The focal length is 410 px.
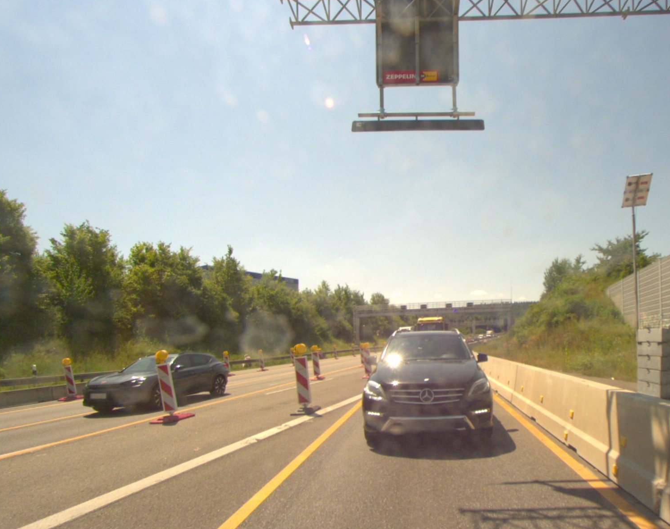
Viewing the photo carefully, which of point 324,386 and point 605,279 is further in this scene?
point 605,279

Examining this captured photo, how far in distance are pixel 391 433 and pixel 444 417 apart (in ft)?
2.60

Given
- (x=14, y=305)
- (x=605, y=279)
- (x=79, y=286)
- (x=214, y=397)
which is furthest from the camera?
(x=605, y=279)

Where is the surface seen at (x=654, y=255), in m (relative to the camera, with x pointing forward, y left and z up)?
(40.13, -35.44, 1.52)

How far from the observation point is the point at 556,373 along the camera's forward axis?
52.3 feet

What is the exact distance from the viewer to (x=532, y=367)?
66.0ft

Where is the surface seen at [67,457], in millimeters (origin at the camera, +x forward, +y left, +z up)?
(7160, 4247, -3188)

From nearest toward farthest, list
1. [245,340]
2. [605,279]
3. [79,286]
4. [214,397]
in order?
1. [214,397]
2. [79,286]
3. [605,279]
4. [245,340]

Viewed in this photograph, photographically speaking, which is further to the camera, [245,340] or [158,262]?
[245,340]

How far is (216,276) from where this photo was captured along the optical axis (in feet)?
163

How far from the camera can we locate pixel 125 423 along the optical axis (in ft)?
34.1

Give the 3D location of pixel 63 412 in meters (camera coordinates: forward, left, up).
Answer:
(13.70, 8.05, -4.62)

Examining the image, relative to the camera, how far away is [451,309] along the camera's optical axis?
211 ft

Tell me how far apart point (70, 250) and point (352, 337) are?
152ft

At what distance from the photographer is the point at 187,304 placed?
42.2 m

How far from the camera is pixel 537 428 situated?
19.5 ft

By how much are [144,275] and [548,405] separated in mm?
39623

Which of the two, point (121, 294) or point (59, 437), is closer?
point (59, 437)

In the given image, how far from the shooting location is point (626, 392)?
968cm

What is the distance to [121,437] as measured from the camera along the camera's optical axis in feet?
28.1

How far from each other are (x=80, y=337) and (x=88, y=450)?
27.0 meters

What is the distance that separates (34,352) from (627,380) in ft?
102

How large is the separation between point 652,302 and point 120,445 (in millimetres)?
27778
